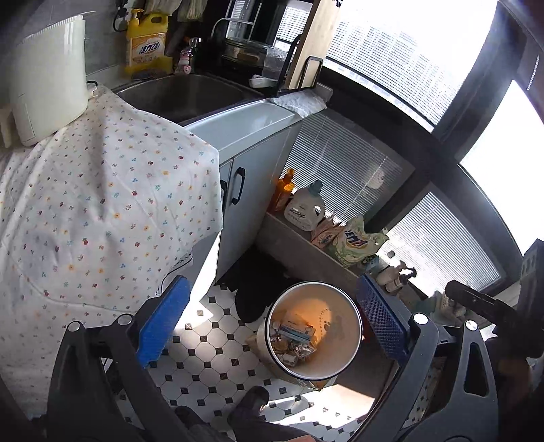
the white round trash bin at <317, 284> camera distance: 480 millimetres
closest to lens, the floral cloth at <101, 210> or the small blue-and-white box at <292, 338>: the floral cloth
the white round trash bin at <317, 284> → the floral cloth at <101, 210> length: 460 millimetres
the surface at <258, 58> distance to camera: 465 millimetres
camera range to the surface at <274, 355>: 357 millimetres
